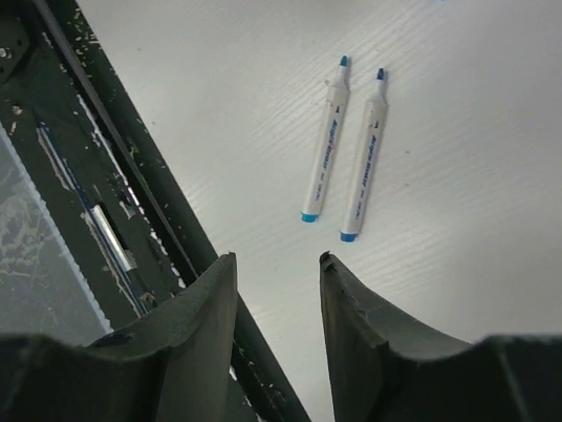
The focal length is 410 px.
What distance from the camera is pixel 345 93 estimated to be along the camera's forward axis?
260 millimetres

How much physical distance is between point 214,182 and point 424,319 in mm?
183

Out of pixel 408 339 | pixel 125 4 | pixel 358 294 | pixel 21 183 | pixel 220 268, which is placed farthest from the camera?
pixel 21 183

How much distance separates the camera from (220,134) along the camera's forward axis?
31.3cm

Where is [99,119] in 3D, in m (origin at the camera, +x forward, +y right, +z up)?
(0.375, -0.167, 0.084)

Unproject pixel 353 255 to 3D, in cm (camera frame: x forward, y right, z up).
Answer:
(28.3, 5.0, -3.1)

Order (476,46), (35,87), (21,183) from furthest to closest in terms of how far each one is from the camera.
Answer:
1. (21,183)
2. (35,87)
3. (476,46)

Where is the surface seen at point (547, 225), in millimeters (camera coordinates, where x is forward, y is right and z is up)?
(227, 150, -8)

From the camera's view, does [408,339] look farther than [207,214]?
No

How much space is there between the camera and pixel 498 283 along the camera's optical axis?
24.5 centimetres

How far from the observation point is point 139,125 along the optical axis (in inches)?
14.32

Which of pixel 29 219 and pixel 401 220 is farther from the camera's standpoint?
pixel 29 219

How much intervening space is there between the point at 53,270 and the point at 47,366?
461mm

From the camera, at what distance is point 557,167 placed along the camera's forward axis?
0.220 m

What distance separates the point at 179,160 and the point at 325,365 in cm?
19.9

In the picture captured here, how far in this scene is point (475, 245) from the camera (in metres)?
0.246

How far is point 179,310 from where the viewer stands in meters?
0.092

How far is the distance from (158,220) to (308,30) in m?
0.207

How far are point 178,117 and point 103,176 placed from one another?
4.16 inches

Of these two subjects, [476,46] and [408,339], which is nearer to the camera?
[408,339]

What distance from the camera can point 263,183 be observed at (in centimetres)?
30.4

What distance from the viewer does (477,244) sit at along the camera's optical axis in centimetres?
24.6

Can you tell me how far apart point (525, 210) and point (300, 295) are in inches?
6.31
